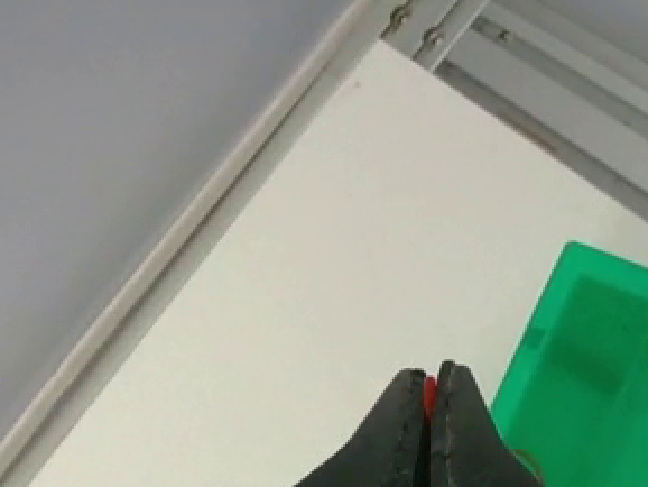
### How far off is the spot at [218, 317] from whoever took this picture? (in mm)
474 mm.

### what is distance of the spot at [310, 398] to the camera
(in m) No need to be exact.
0.42 m.

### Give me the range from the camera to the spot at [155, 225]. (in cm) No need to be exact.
52 cm.

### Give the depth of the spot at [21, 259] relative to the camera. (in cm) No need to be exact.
48 cm.

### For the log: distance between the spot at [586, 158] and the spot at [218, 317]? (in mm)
205 mm.

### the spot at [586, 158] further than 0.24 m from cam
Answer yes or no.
Yes.

